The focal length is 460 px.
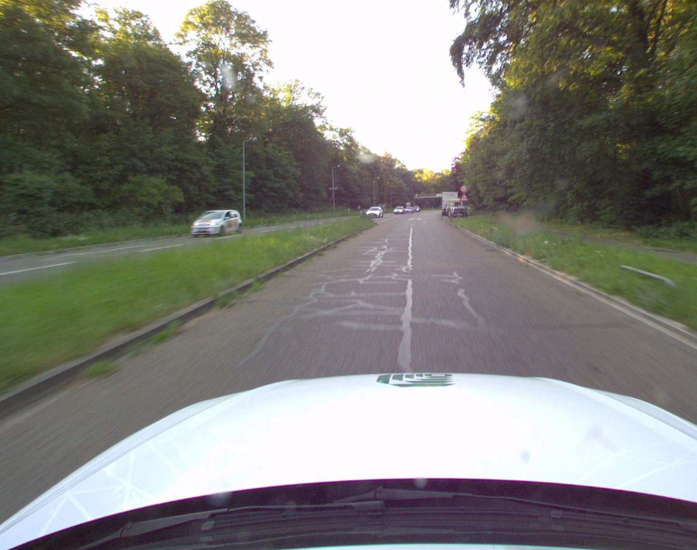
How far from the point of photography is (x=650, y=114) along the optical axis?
48.0 feet

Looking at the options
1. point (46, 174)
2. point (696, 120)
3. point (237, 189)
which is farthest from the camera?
point (237, 189)

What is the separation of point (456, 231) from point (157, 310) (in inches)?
895

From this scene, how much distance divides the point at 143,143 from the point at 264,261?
2783 cm

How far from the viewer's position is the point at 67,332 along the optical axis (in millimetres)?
5321

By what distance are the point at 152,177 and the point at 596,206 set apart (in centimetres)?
3124

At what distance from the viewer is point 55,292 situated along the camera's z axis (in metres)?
6.35

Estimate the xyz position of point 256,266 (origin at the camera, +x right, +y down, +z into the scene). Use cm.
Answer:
(-194, -24, 1045)

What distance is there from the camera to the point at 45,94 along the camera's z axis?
89.9 ft

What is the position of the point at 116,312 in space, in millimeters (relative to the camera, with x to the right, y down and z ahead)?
(-2721, 388, 6064)

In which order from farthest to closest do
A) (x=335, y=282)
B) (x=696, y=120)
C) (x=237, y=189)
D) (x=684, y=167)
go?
(x=237, y=189), (x=684, y=167), (x=696, y=120), (x=335, y=282)

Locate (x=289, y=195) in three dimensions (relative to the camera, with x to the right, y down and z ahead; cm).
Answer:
(-726, -1013, 5893)

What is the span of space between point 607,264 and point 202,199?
42013mm

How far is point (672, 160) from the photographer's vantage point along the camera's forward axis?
14.0 meters

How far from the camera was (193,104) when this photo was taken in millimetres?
37386

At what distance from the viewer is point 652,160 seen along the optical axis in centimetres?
1442

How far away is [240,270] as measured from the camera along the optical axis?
31.6ft

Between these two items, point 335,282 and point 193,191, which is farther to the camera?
point 193,191

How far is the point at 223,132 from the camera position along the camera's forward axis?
51.3 meters

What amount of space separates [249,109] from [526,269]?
48.3m

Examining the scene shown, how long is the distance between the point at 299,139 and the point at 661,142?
192ft

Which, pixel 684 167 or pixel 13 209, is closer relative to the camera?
pixel 684 167
